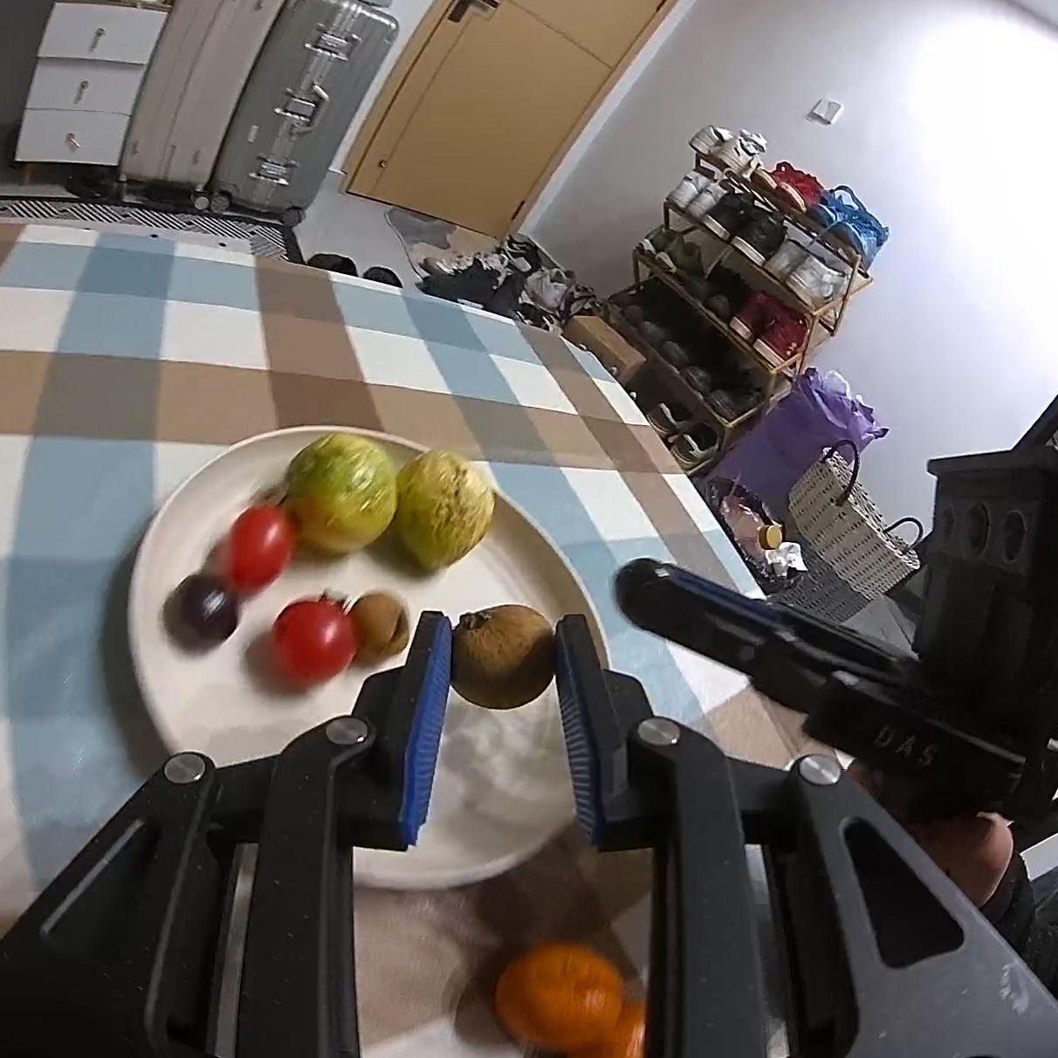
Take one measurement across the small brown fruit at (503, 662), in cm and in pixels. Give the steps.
Actual span ≈ 3.1 cm
Opposite edges: (503, 605), (503, 710)
Apparent span = 710 − 605 = 105 px
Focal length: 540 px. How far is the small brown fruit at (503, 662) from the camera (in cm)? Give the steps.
Depth = focal length × actual span ÷ apparent span = 540 × 3.1 ÷ 105 = 15.9 cm
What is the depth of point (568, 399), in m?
0.571
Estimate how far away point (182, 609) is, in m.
0.188
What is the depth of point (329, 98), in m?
1.345
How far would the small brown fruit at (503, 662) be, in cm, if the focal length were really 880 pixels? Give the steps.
Depth = focal length × actual span ÷ apparent span = 880 × 3.1 ÷ 105 = 26.0 cm
